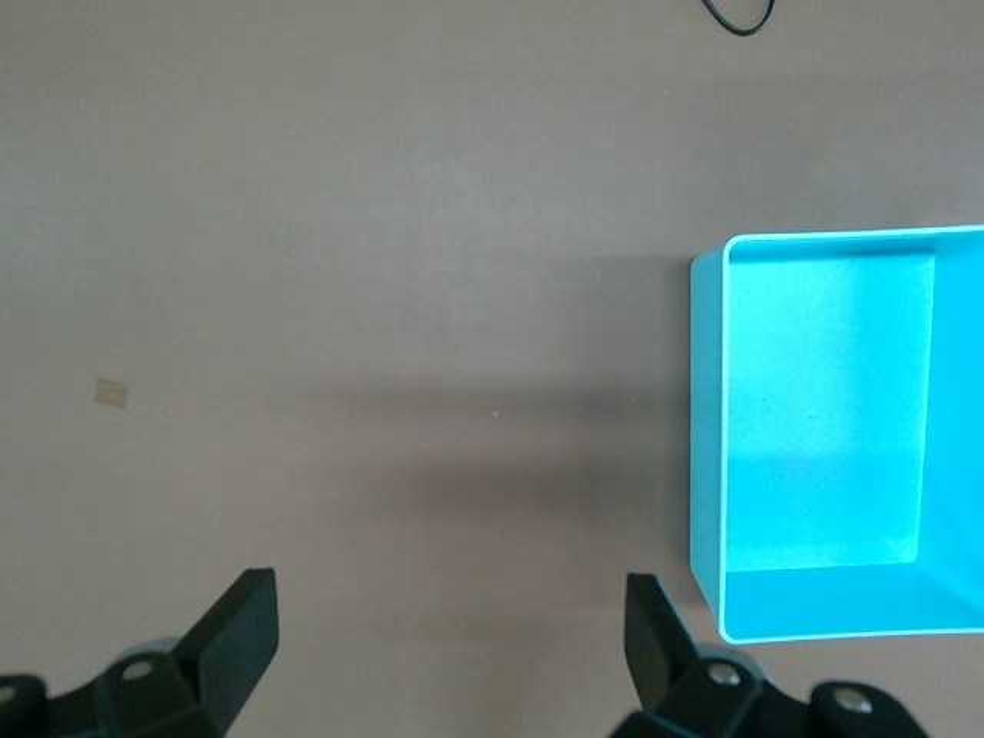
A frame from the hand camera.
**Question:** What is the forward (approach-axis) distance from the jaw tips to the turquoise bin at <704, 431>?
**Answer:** 0.332 metres

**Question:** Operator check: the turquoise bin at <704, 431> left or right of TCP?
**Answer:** right

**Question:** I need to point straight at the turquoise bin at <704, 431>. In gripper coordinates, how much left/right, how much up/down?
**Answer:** right 0.190 metres, down 0.029 metres

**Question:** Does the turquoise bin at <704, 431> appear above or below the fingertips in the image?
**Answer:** above

